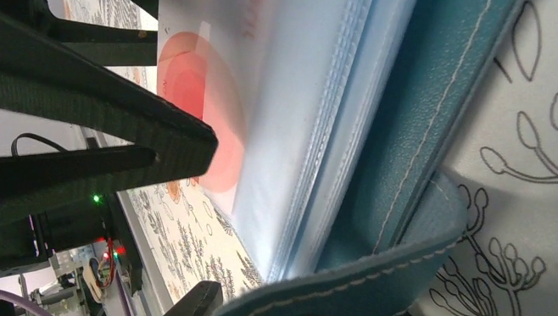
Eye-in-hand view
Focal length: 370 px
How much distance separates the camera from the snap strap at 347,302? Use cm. That's 5.8 centimetres.
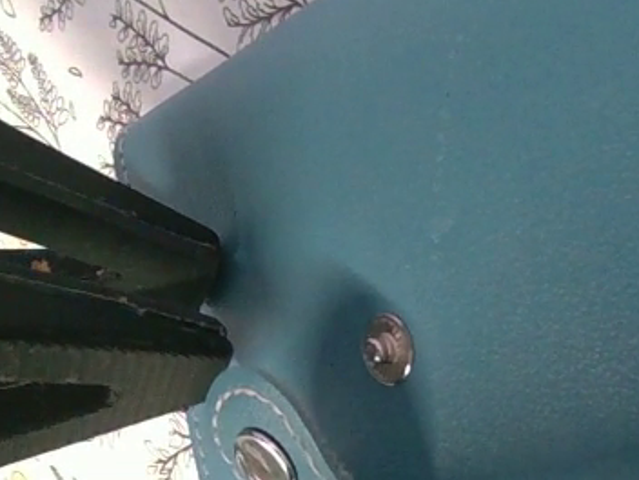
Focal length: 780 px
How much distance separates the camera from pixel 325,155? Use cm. That's 10.1 centimetres.
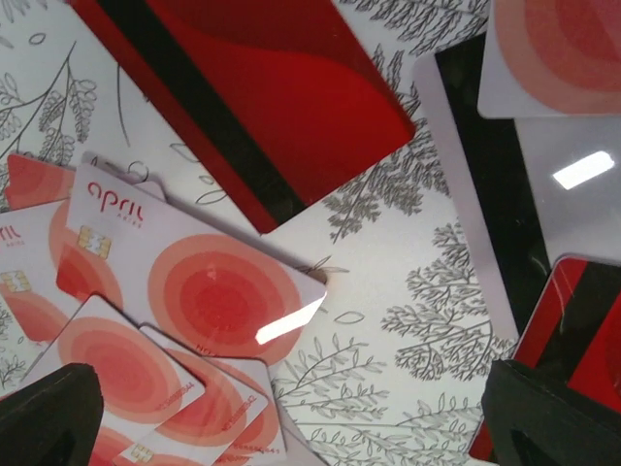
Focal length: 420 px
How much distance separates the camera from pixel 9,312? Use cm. That's 16.2 centimetres.
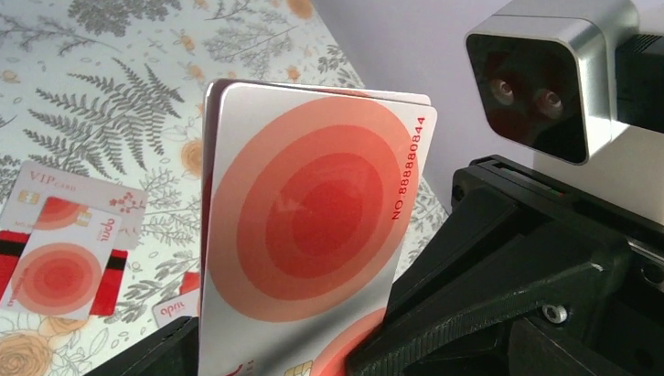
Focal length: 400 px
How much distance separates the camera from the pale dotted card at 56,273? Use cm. That's 30.7 centimetres.
